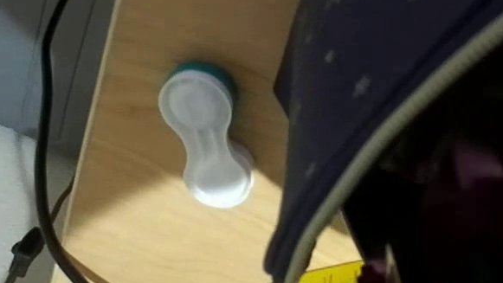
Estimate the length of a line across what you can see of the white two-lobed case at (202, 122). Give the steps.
True span ~ 6.6 cm
Endpoints: (188, 62), (223, 209)
Span in the image = sqrt((223 - 188)**2 + (209 - 62)**2) = 151 px
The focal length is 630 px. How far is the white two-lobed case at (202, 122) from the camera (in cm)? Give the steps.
Depth = focal length * true span / span in the image = 630 * 6.6 / 151 = 27.5 cm
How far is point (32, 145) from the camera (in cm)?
101.9
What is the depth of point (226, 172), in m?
0.272
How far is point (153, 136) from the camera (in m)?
0.281
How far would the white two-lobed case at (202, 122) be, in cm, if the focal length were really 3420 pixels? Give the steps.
Depth = focal length * true span / span in the image = 3420 * 6.6 / 151 = 149.5 cm
